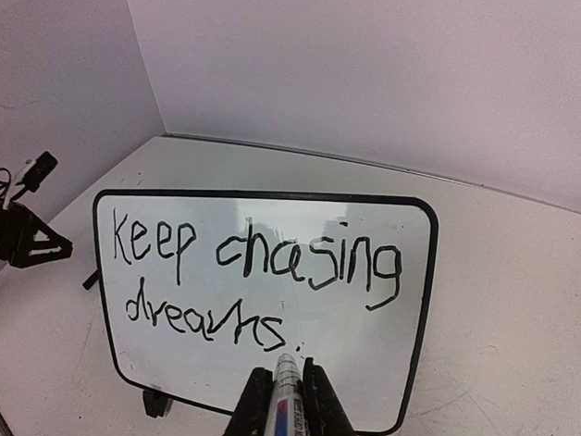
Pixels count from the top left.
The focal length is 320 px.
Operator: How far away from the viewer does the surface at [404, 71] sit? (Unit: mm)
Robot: 491mm.
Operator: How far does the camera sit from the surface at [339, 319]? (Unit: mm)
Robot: 227mm.
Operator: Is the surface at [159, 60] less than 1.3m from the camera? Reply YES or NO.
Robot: YES.
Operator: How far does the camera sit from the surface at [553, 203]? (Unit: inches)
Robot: 18.7in.
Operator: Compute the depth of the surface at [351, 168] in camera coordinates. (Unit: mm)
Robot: 591mm.
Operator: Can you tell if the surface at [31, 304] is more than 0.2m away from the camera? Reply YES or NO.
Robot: YES.
